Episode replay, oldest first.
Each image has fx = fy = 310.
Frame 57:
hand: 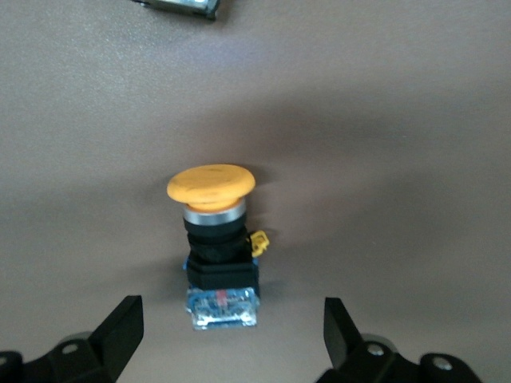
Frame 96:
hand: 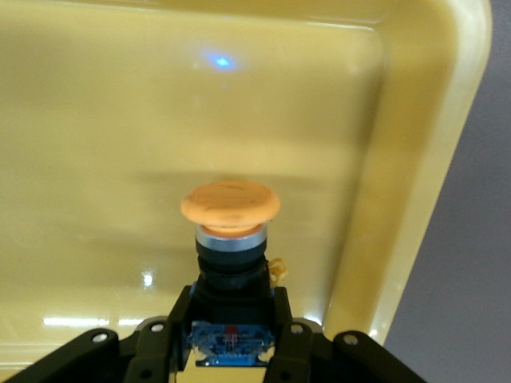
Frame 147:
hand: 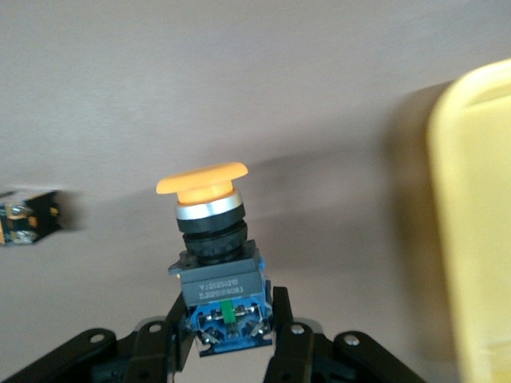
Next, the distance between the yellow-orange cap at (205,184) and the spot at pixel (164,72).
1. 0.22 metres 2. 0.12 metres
2. 0.12 metres

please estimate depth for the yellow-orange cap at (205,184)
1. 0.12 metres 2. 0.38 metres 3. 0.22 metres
1. 0.12 metres

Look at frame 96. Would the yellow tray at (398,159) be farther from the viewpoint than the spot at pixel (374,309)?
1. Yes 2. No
2. No

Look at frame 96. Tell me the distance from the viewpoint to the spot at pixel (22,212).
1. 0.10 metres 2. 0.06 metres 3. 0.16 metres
3. 0.16 metres

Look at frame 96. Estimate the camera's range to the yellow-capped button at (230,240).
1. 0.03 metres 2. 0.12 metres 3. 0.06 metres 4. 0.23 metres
2. 0.12 metres

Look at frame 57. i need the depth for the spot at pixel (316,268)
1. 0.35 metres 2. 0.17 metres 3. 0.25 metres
2. 0.17 metres

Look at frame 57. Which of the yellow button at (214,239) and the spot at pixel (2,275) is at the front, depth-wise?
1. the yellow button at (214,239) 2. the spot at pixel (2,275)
1. the yellow button at (214,239)

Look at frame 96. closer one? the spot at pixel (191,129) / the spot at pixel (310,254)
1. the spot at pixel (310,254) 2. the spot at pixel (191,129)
2. the spot at pixel (191,129)

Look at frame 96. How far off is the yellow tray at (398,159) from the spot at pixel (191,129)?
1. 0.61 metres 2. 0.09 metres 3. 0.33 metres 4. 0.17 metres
2. 0.09 metres

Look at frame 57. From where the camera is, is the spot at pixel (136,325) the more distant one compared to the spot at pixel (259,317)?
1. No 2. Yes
1. No

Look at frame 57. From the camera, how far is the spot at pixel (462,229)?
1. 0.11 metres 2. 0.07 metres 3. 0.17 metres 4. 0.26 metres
3. 0.17 metres

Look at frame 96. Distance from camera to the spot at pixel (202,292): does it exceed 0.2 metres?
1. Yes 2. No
2. No

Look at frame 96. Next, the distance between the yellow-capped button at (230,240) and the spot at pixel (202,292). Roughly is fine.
0.03 metres

